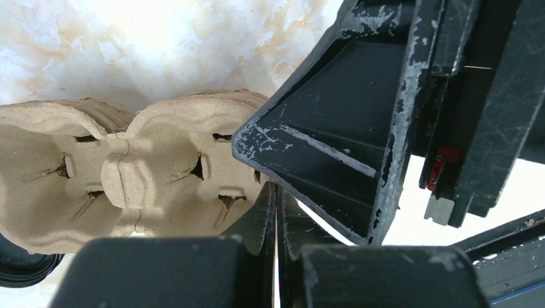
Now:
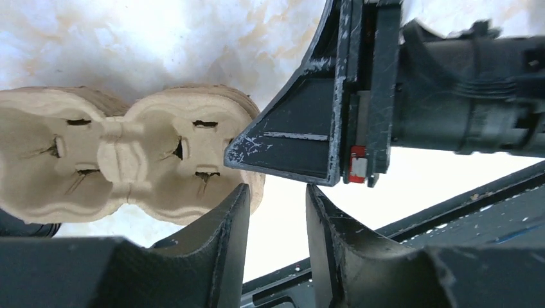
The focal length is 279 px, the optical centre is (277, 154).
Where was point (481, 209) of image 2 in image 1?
[540, 237]
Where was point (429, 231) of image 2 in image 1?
[476, 263]
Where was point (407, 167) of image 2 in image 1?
hidden
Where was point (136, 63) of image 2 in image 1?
[143, 78]
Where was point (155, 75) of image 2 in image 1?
[163, 91]
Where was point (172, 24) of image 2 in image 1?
[182, 35]
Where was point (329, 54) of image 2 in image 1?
moved
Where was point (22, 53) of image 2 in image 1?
[24, 71]
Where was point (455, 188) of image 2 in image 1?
[506, 212]
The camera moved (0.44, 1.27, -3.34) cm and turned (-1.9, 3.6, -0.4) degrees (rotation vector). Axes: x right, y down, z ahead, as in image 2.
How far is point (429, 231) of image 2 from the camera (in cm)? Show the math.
Match in image 1: (476, 263)
Lens distortion: small
Without the rotation = (476, 263) rotated by (1.9, -3.6, 0.4) degrees = (448, 250)
Shift in x = 448 − 429 = 19 px
Pixels from centre = 448 − 277 = 171 px
Depth = (focal length × move right − pixels from centre × move ahead) ÷ shift = (279 × 0.44 − 171 × (-3.34)) ÷ 19 = (122.76 − (-571.14)) ÷ 19 = 693.9 ÷ 19 = 36.5 cm
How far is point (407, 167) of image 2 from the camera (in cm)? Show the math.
Match in image 1: hidden, so can't triangulate
Depth ≈ 33.3 cm
